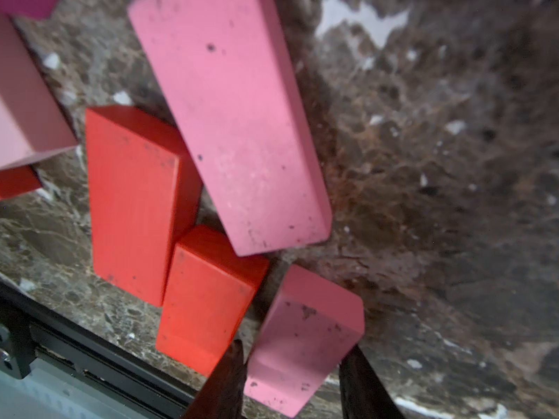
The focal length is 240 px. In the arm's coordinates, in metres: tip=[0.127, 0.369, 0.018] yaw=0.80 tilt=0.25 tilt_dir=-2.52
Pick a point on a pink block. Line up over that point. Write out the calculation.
Pink block: pixel (313, 325)
Where the gripper would land: (292, 349)
Gap right in the picture ≈ 0.010 m
Gap up in the picture ≈ 0.025 m
Picture right, in the arm's axes = (cos(yaw), sin(yaw)) = (cos(0.80), sin(0.80)) = (0.697, 0.717)
Picture up, in the arm's axes = (-sin(yaw), cos(yaw)) = (-0.717, 0.697)
Move = gap right · picture right + gap up · picture up = 0.010 · (0.697, 0.717) + 0.025 · (-0.717, 0.697) = (-0.011, 0.025) m
Target = tip + move = (0.127, 0.369) + (-0.011, 0.025) = (0.116, 0.394) m
Distance to move = √((-0.011)² + 0.025²) = 0.027 m
Lined up already (within 0.02 m)? 0.027 ≥ 0.02, so no
